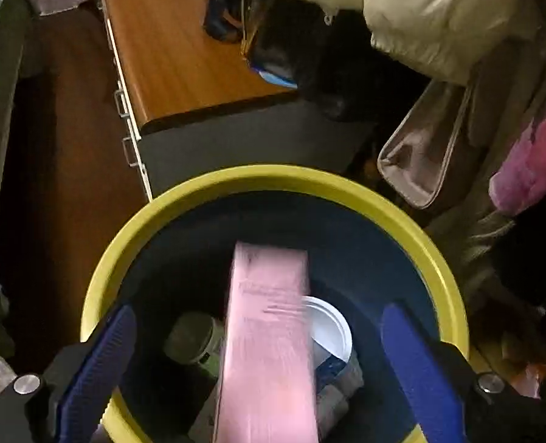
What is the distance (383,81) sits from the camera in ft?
1.180

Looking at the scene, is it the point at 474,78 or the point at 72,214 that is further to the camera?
the point at 72,214

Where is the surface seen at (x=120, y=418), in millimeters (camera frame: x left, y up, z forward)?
(76, -102, 160)

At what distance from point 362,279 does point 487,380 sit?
0.233 meters

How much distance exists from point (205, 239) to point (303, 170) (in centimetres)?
9.1

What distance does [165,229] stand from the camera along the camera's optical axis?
253mm

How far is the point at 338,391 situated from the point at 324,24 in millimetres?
349

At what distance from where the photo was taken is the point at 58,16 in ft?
6.621

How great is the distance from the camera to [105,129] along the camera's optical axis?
138.6cm

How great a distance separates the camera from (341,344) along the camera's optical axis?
0.326 metres

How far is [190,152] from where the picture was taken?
554mm

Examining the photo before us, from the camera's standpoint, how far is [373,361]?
1.019ft

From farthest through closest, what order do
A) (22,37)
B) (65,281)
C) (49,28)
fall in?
(49,28) > (22,37) > (65,281)

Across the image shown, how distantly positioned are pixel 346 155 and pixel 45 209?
1020 millimetres

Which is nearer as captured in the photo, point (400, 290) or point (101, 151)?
point (400, 290)

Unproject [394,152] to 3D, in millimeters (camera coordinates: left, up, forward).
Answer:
(-116, 65, 341)

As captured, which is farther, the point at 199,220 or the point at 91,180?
the point at 91,180

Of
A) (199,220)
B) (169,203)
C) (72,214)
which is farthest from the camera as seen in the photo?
(72,214)

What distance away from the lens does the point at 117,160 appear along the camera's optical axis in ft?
4.250

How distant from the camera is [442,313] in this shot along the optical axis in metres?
0.221

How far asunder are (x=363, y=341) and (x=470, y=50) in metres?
0.260

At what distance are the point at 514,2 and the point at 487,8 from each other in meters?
0.023

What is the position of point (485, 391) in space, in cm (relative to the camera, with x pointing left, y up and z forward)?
(-4.9, -3.9, 6.9)
